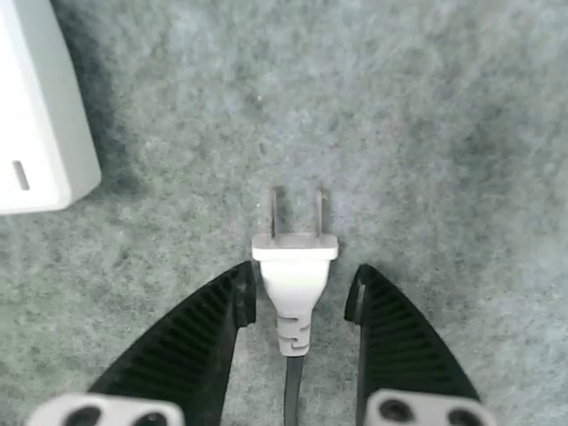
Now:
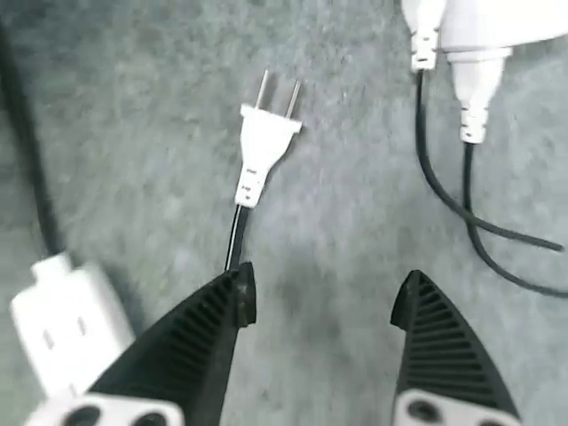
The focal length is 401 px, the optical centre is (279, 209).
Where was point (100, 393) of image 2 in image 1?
on the gripper
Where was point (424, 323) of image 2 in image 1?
on the gripper
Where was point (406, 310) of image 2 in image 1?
on the gripper
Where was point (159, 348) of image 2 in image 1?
on the gripper
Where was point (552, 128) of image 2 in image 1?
out of view
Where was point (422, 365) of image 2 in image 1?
on the gripper
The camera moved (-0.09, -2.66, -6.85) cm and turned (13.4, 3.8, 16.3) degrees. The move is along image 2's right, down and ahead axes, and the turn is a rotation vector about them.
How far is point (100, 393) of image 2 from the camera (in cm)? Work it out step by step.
Same point in image 1: it moves with the camera, so can't triangulate
Depth by eye ≈ 7.7 cm
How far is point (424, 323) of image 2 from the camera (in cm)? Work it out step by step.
Same point in image 1: it moves with the camera, so can't triangulate
Depth by eye ≈ 10.2 cm
